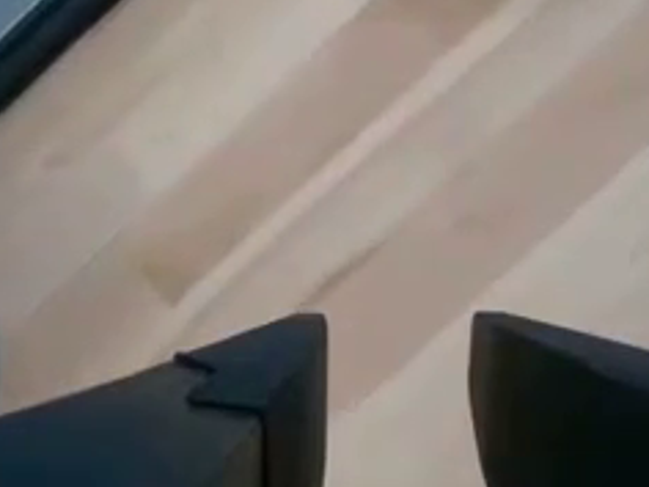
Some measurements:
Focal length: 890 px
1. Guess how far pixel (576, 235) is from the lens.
The camera is 39.4 cm from pixel (576, 235).
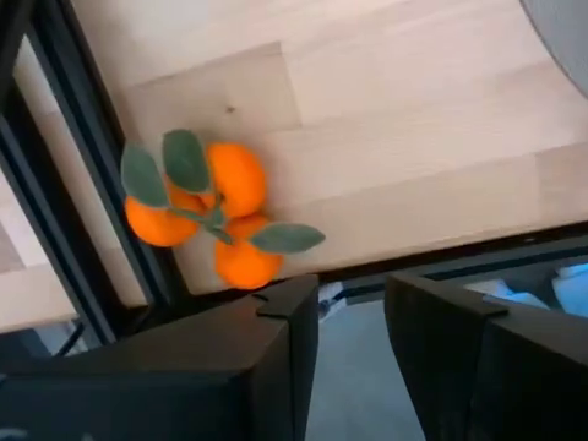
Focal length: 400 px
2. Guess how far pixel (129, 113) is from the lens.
The camera is 25.0 cm from pixel (129, 113).
